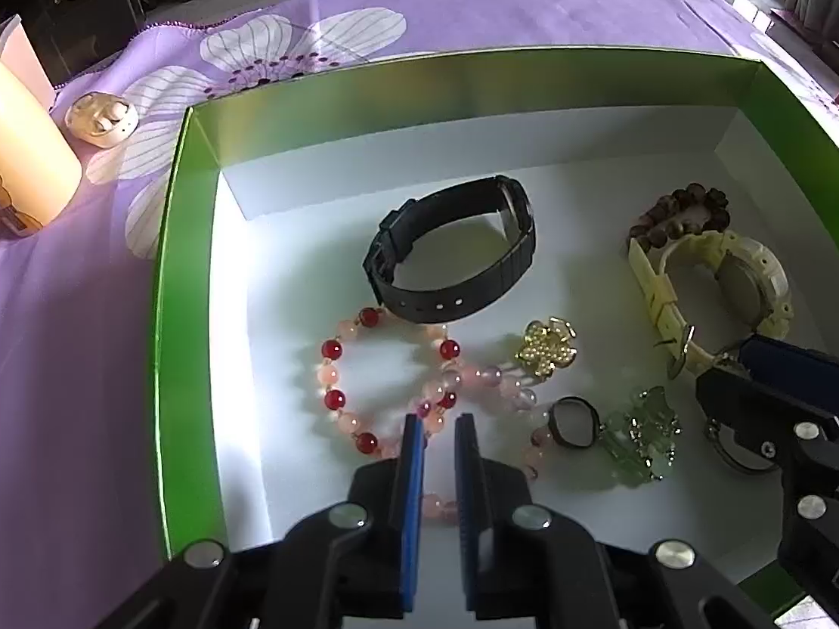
Q: If this photo were flipped top to bottom, would the green pendant appear to the right or left of the black watch seen at column 452, row 257?
A: right
Q: With the gripper at the image centre, which of its sides is more likely to bump the green pendant, left or right?
A: right
Q: If someone looked at this image through the back of the sheet, on which side of the gold flower brooch would they see the cream watch seen at column 730, row 289, right or left?
A: left
Q: If the photo were mistakenly rotated 180 degrees and then flipped left-to-right, which side of centre would the gold flower brooch be on, left or right?
A: right
Q: Cropping steadily from the left border, which object starts losing pixels first: the cream watch seen at column 730, row 289 or the black watch seen at column 452, row 257?
A: the black watch
Q: If the items were listed from top to bottom as they appear in the image, would the green pendant come after the black watch seen at column 452, row 257?
A: yes
